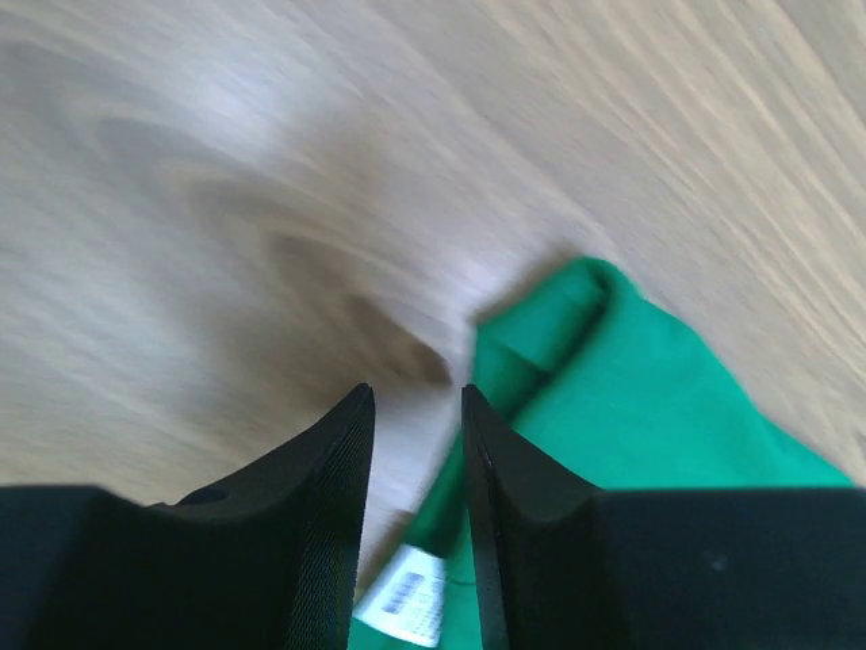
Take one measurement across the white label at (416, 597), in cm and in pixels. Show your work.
Actual span ≈ 2.2 cm
Edges: (376, 581), (441, 607)
Span in pixels = √((441 - 376)² + (607 - 581)²) = 70 px
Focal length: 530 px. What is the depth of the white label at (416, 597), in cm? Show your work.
Distance from the camera = focal length × actual span / span in pixels = 530 × 2.2 / 70 = 16.7 cm
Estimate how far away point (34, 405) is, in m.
0.131
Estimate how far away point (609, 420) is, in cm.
16.1
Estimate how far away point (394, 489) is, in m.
0.163
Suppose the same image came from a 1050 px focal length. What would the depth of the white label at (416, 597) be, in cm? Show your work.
Distance from the camera = focal length × actual span / span in pixels = 1050 × 2.2 / 70 = 33.0 cm
